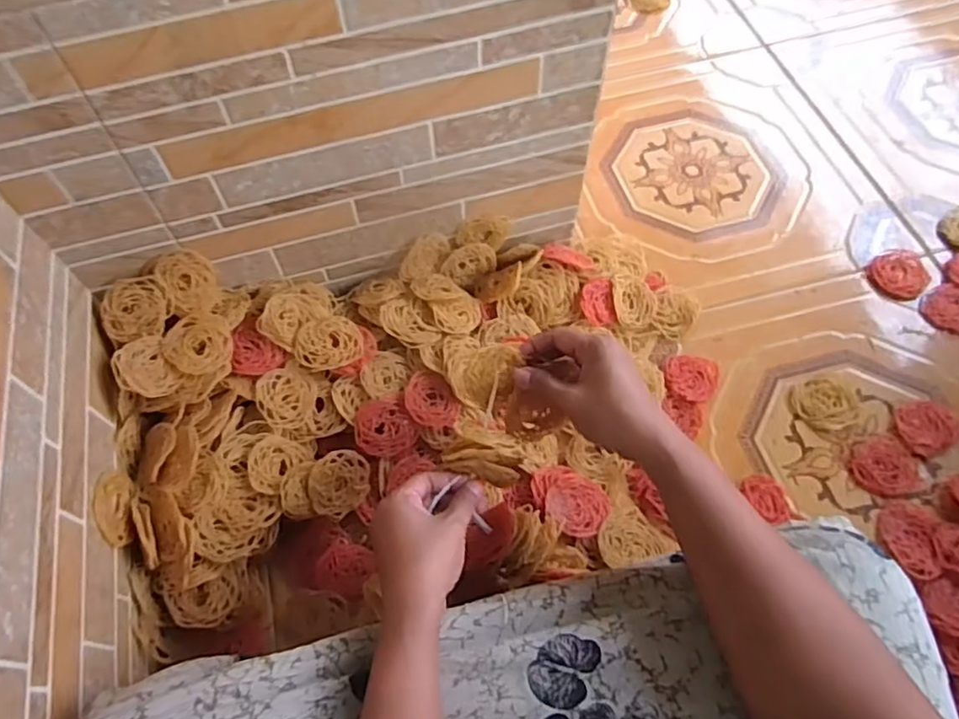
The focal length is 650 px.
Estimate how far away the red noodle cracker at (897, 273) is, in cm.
73.0
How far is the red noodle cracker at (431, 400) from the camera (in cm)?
63.9
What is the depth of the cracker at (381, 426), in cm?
63.1
